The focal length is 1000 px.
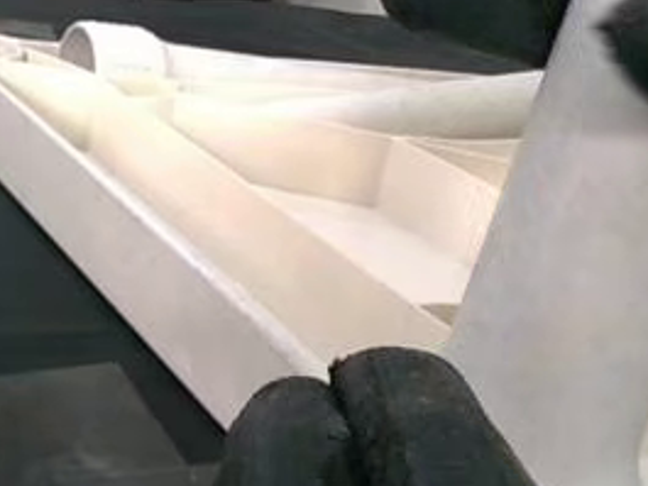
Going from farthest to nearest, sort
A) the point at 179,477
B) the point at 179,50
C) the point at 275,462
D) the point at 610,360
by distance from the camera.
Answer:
1. the point at 179,50
2. the point at 179,477
3. the point at 610,360
4. the point at 275,462

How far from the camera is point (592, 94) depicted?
14.8cm

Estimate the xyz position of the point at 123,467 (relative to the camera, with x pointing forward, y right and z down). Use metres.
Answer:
(0.222, -0.046, 0.052)

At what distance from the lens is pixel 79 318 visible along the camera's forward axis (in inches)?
11.06

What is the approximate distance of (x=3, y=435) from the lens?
0.223m

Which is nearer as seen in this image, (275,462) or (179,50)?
(275,462)

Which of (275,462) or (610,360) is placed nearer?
(275,462)

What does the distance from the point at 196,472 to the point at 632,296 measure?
116mm

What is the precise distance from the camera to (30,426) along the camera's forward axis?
22.9 centimetres

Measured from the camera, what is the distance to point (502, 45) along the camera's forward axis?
0.168 m

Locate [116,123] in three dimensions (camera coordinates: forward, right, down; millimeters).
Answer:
(357, -75, -43)

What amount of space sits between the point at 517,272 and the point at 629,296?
0.018 m

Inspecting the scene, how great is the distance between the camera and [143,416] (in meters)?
0.243

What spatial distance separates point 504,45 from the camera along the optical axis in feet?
0.550

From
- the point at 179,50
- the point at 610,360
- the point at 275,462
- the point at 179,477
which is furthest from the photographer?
the point at 179,50

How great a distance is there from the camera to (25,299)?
0.284m

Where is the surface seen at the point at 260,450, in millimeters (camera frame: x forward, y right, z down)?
(76, -5, 16)

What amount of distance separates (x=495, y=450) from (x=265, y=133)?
340 mm

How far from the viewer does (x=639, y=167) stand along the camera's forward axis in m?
0.147

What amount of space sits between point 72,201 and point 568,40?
7.76 inches

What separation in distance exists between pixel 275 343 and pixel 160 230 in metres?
0.059
